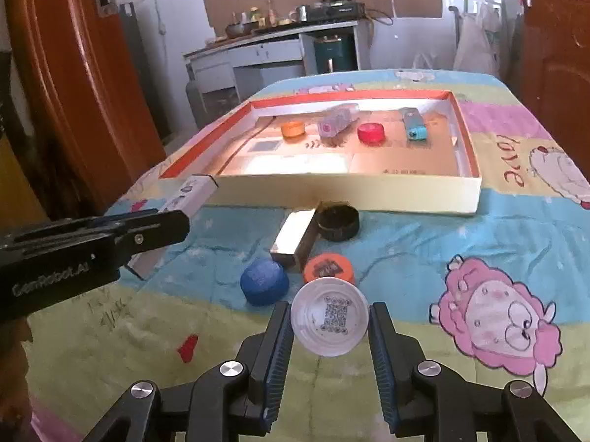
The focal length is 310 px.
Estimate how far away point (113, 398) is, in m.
0.132
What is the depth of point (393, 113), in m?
0.377
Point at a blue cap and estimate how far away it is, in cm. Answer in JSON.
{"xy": [263, 282], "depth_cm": 17.7}
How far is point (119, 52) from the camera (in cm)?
27.9
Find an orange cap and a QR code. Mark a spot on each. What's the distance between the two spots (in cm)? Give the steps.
Orange cap: pixel (329, 264), depth ≈ 18.1 cm
QR code: pixel (334, 320), depth ≈ 10.6 cm
Gap across the image ≈ 1.2 cm
Depth gap = 18.1 − 10.6 = 7.5 cm
Total distance = √(gap across the image² + depth gap²) = √(1.2² + 7.5²) = 7.6 cm
